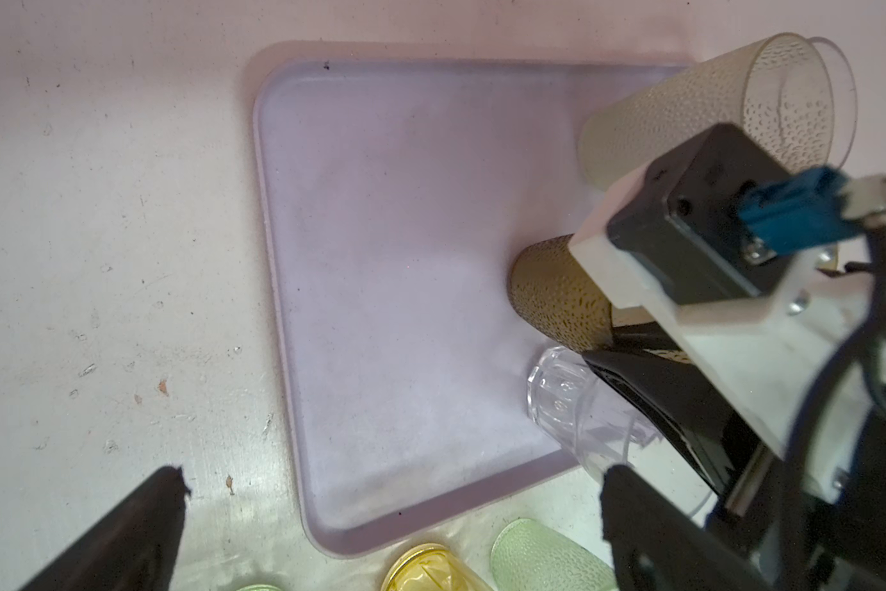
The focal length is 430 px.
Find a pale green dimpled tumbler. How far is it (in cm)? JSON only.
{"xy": [557, 586], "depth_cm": 26.3}
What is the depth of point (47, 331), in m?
0.203
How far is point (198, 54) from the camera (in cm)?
22.0
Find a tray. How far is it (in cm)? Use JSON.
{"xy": [416, 161], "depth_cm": 26.6}
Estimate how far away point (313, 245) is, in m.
0.245
